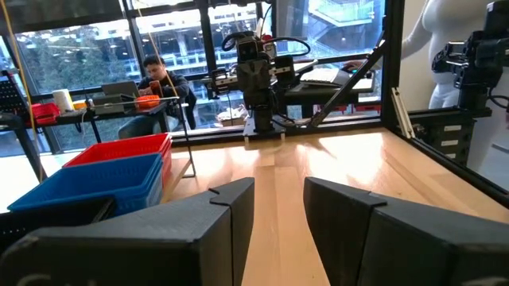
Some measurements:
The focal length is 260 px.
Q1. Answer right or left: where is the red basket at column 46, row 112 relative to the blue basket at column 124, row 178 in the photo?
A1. Left.

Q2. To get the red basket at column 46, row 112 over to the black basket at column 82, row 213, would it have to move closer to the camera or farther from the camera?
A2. Closer.

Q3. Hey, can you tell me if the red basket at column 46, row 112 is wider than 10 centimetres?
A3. Yes.

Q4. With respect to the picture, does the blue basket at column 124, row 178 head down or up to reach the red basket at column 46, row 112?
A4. Up.

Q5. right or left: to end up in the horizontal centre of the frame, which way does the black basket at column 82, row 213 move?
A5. Right.

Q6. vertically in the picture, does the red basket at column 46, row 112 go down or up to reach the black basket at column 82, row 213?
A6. Down.

